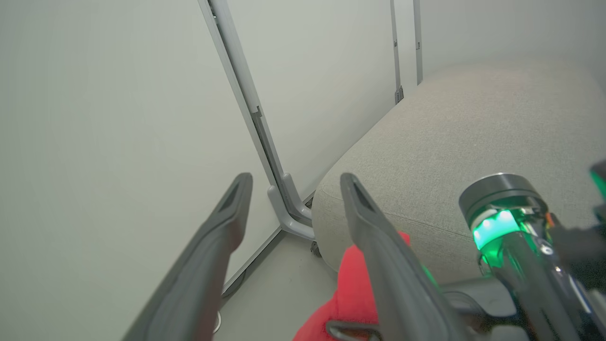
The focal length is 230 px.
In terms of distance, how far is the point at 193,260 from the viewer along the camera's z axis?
0.066 m

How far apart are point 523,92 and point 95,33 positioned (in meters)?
1.008

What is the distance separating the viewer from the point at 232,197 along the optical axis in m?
0.091

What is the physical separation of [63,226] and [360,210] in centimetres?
58.3

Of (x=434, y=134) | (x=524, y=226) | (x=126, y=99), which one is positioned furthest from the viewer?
(x=434, y=134)

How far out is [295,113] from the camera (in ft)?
2.766

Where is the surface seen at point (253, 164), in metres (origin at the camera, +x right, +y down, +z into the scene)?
(-0.159, 0.004, 0.729)

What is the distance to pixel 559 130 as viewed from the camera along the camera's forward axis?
1.419 ft

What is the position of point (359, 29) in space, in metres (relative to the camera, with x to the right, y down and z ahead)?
(0.261, -0.632, 1.089)

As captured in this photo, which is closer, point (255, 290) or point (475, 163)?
point (475, 163)

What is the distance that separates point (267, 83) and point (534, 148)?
664mm

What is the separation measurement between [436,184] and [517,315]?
14.14 inches

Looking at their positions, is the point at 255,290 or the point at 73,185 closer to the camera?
the point at 73,185

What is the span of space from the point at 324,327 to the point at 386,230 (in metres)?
0.072

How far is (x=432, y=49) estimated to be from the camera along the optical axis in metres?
1.308

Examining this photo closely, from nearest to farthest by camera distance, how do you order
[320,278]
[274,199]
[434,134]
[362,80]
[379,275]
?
[379,275] < [434,134] < [320,278] < [274,199] < [362,80]

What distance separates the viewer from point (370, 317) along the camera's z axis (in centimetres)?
10.7

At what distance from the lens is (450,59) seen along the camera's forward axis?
1.250 m

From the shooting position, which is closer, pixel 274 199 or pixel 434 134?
pixel 434 134

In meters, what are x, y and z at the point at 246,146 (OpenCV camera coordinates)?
(-0.174, -0.050, 0.701)

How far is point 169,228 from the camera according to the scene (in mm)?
560

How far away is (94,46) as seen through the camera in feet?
1.346

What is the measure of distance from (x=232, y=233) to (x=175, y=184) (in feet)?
1.825
